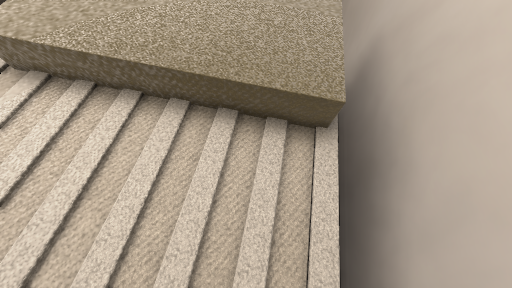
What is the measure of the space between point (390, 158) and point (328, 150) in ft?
0.97

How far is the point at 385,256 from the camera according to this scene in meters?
0.46

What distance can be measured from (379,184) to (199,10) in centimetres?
60.9

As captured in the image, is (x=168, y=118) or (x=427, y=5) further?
(x=427, y=5)

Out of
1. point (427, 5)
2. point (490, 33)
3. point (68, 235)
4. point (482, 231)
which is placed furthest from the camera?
point (427, 5)

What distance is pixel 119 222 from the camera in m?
0.26

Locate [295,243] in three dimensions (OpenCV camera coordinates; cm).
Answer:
(5.5, 13.9, 27.0)

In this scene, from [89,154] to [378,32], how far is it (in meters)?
0.94

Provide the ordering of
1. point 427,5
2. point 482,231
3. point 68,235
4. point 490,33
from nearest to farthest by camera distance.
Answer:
point 68,235 < point 482,231 < point 490,33 < point 427,5

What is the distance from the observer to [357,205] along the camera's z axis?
2.064 feet

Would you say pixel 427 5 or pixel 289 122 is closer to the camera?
pixel 289 122

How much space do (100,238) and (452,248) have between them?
532 mm

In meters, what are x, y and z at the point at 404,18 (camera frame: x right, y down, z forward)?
(0.443, -0.375, 0.580)

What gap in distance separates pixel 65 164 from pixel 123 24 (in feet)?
0.83

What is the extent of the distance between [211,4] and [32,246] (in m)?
0.47

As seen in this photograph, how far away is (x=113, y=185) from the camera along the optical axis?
291mm

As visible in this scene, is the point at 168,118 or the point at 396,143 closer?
the point at 168,118

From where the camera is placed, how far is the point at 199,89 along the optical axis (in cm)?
33.0

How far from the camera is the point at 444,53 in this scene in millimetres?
413

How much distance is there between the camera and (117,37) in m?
0.33

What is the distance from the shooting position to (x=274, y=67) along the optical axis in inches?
12.51

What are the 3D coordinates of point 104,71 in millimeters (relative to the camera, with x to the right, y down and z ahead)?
(-262, -126, 336)

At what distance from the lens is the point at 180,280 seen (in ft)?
0.77
